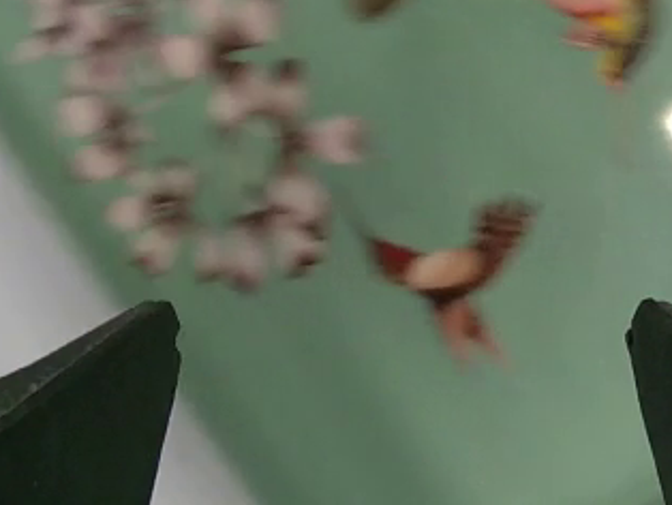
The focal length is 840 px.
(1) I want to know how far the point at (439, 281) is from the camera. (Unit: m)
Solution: ~0.287 m
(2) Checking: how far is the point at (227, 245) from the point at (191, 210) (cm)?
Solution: ~1.8 cm
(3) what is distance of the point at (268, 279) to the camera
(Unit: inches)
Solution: ~12.0 in
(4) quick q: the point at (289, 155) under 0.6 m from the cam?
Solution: yes
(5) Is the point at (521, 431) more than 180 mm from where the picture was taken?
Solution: yes
